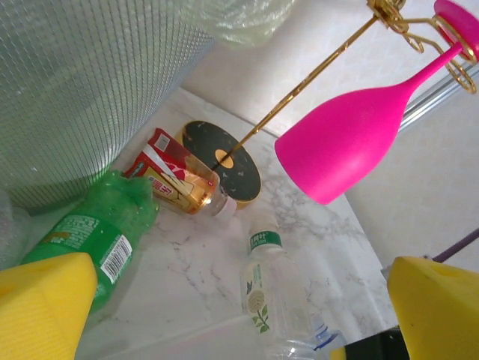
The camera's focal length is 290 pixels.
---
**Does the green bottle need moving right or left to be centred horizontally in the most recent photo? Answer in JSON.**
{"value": "right"}

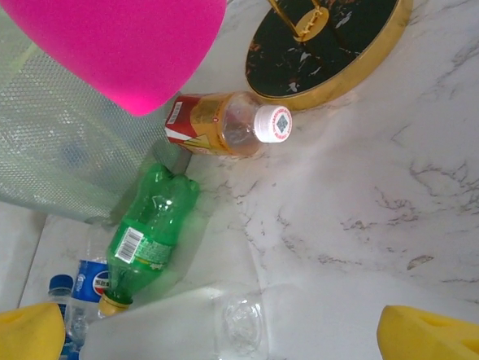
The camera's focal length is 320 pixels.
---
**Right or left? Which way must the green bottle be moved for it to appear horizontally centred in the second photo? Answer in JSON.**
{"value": "right"}

